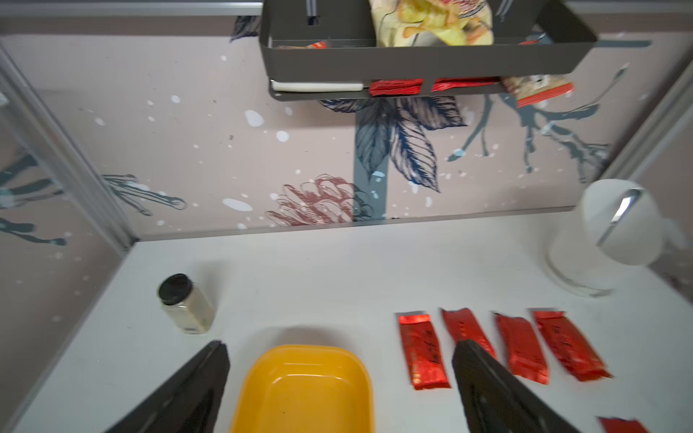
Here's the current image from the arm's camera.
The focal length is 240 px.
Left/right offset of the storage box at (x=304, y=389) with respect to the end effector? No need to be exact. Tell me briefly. 6 centimetres left, more or less.
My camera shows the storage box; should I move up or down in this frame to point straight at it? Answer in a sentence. It has to go down to point at the storage box.
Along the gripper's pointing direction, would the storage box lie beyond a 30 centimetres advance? no
